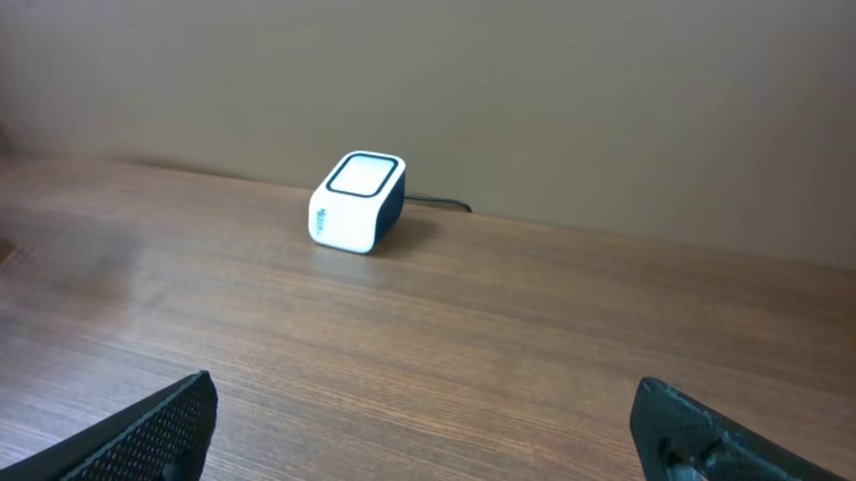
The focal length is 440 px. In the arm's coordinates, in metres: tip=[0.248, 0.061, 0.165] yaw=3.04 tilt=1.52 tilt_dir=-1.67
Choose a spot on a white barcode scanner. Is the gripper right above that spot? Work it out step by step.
White barcode scanner: pixel (357, 198)
Going straight down, the gripper lands: below the image
Gap right in the image ~ -0.076 m
Gap up in the image ~ 0.400 m
Image right, in the arm's axes = (cos(yaw), sin(yaw)) = (cos(3.04), sin(3.04)) = (-0.995, 0.101)
Image up, in the arm's axes = (-sin(yaw), cos(yaw)) = (-0.101, -0.995)
Move = gap right * image right + gap up * image up = -0.076 * (-0.995, 0.101) + 0.400 * (-0.101, -0.995) = (0.035, -0.406) m
Goal = tip + move = (0.248, 0.061) + (0.035, -0.406) = (0.283, -0.345) m
Distance to move = sqrt(0.035**2 + (-0.406)**2) = 0.408 m
Lined up (within 0.02 m)? 0.408 >= 0.02, so no
